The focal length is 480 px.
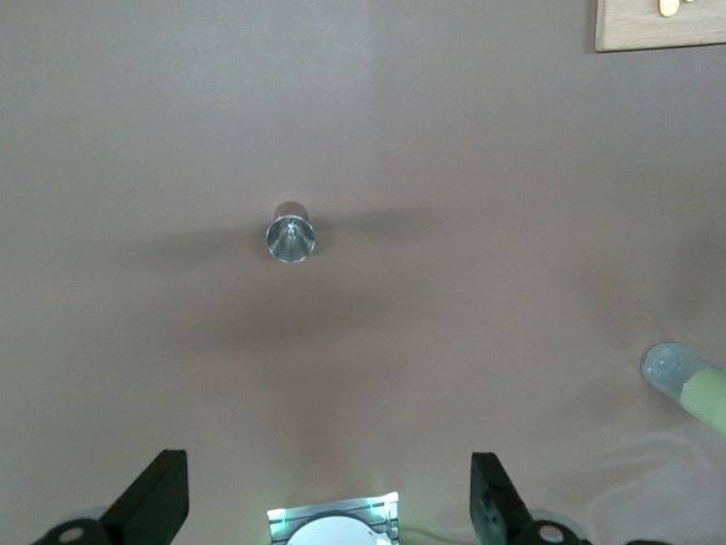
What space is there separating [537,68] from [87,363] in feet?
2.164

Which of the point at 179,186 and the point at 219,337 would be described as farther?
the point at 219,337

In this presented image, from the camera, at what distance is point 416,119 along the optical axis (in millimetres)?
568

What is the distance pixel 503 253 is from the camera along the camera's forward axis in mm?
638

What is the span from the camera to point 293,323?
62.4 centimetres

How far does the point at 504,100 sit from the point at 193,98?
0.359 meters

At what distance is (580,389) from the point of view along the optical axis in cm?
72.7

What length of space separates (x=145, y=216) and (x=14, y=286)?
6.95 inches

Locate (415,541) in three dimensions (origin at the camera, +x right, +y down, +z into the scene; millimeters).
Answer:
(86, 439, 771)

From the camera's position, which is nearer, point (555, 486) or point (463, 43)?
point (463, 43)

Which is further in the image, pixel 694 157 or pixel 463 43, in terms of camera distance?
pixel 694 157

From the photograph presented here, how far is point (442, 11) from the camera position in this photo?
1.757 ft

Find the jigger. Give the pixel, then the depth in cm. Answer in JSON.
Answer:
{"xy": [291, 234], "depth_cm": 47.6}

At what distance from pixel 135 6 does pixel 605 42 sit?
52.1 cm

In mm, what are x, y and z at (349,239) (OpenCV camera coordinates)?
(-16, -41, 602)

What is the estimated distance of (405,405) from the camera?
689 millimetres

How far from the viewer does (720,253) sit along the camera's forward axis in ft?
2.255

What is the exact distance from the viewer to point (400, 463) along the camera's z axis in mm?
719
